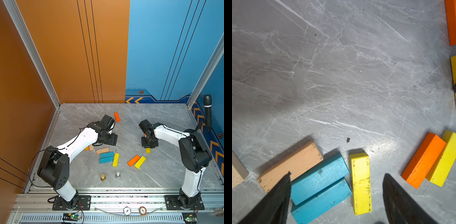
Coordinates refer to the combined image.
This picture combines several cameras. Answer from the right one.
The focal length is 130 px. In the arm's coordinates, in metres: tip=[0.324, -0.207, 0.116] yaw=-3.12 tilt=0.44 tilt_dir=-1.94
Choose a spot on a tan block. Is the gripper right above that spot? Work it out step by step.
Tan block: at (292, 164)
Going straight down, the gripper lands at: (326, 140)
Offset right in the image ≈ -0.049 m
Offset up in the image ≈ -0.026 m
Image right, in the arm's axes = (cos(yaw), sin(yaw)) = (cos(-3.12), sin(-3.12)) = (-1.000, -0.022)
Image up, in the arm's axes = (-sin(yaw), cos(yaw)) = (0.022, -1.000)
Move = offset right × image right + offset up × image up = -0.049 × (-1.000, -0.022) + (-0.026) × (0.022, -1.000) = (0.048, 0.027) m
Target = tip + move = (0.324, -0.207) + (0.048, 0.027) = (0.372, -0.180) m
Length of the move = √(0.048² + 0.027²) = 0.055 m
Lined up (within 0.02 m)? 0.055 ≥ 0.02, so no
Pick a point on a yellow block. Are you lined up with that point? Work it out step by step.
Yellow block: at (360, 182)
Going straight down, the gripper lands at: (326, 140)
Offset right in the image ≈ 0.051 m
Offset up in the image ≈ -0.062 m
Image right, in the arm's axes = (cos(yaw), sin(yaw)) = (cos(-3.12), sin(-3.12)) = (-1.000, -0.022)
Image up, in the arm's axes = (-sin(yaw), cos(yaw)) = (0.022, -1.000)
Move = offset right × image right + offset up × image up = 0.051 × (-1.000, -0.022) + (-0.062) × (0.022, -1.000) = (-0.052, 0.061) m
Target = tip + move = (0.324, -0.207) + (-0.052, 0.061) = (0.272, -0.146) m
Length of the move = √((-0.052)² + 0.061²) = 0.080 m
Lined up (within 0.02 m)? 0.080 ≥ 0.02, so no
